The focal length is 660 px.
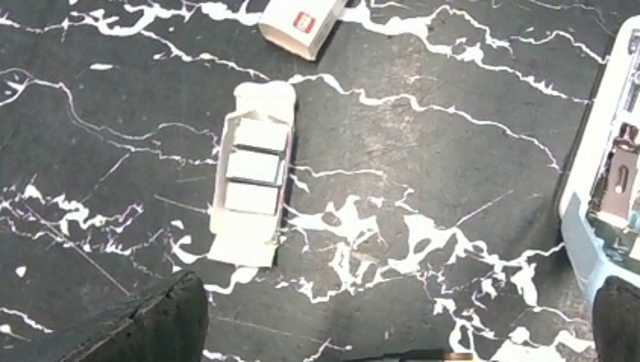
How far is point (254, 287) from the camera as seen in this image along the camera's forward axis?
30.4 centimetres

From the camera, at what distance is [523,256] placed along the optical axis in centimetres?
28.8

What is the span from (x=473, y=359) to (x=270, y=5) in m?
0.181

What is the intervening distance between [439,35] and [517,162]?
7.1 cm

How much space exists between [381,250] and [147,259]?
107 mm

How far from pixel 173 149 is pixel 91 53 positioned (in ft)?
0.206

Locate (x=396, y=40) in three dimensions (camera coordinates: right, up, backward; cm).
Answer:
(3.7, 6.7, -31.2)

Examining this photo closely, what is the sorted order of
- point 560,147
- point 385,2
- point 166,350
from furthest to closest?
point 385,2
point 560,147
point 166,350

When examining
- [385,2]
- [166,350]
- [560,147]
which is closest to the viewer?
[166,350]

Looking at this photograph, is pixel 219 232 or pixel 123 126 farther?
pixel 123 126

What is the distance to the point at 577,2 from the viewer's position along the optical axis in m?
0.303

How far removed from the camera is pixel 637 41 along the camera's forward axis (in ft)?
0.922

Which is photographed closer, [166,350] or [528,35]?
[166,350]

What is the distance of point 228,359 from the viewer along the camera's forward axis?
300 millimetres

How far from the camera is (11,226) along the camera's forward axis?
1.066ft

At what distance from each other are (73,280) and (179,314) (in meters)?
0.201

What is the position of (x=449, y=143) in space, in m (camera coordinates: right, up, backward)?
(0.061, 0.017, -0.301)

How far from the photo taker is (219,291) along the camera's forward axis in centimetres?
30.6

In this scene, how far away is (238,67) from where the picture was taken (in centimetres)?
32.1

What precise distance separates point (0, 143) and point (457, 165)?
0.708 feet

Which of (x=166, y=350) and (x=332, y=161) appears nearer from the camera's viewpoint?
(x=166, y=350)

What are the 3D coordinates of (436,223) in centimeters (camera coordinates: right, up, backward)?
(5.4, -2.0, -29.6)

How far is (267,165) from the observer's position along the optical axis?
29.8cm
